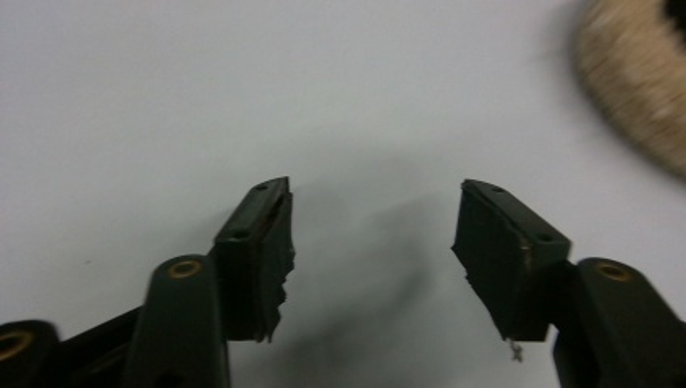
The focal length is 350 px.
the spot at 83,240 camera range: 11.6 cm.
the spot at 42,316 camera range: 10.5 cm.
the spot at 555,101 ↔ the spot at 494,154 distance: 4.4 cm.
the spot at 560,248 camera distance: 6.7 cm.
